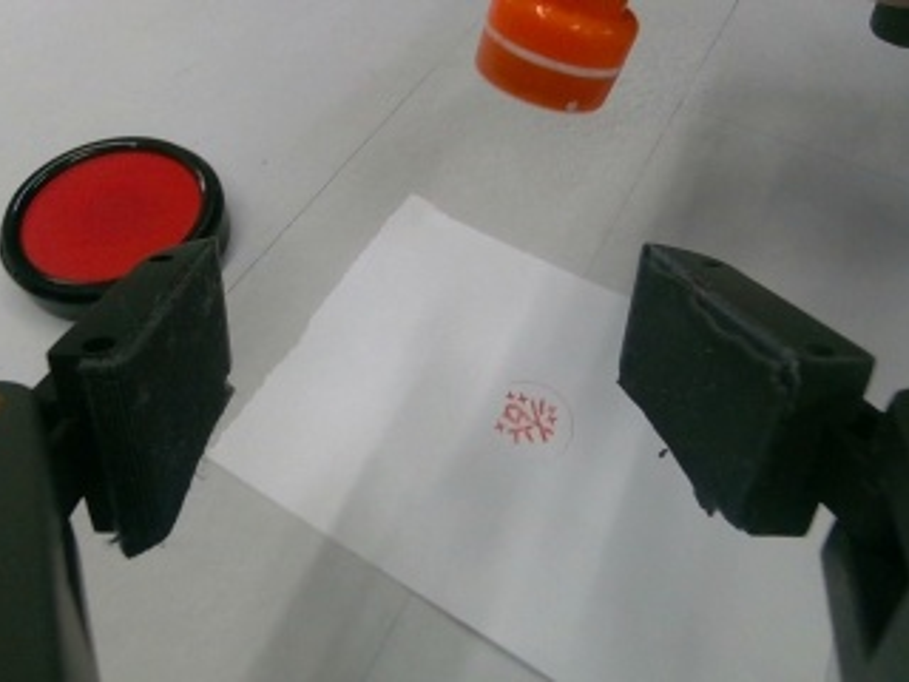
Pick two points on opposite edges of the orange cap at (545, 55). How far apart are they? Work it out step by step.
Actual size ~ 2.5 cm
Edges: (478, 55), (626, 55)
Apparent size = 626 - 478 = 148 px
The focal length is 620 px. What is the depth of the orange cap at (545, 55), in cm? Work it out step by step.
Depth = focal length * actual size / apparent size = 620 * 2.5 / 148 = 10.5 cm
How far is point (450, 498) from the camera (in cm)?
15.6
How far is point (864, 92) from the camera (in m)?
0.243
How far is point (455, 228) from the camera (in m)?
0.205
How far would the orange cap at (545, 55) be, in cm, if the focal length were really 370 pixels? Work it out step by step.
Depth = focal length * actual size / apparent size = 370 * 2.5 / 148 = 6.2 cm
